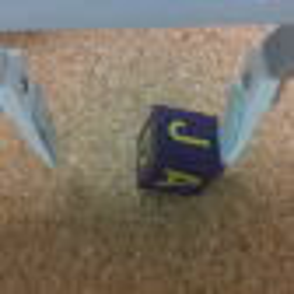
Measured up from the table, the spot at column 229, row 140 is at 0.043 meters.
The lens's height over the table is 0.189 meters.
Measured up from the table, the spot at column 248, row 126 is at 0.058 meters.
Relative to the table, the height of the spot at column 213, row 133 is 0.026 meters.
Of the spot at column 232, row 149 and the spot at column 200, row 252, the spot at column 232, row 149 is higher.
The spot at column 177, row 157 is 0.032 meters above the table.
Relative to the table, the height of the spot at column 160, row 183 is 0.017 meters.
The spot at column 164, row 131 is 0.032 meters above the table.
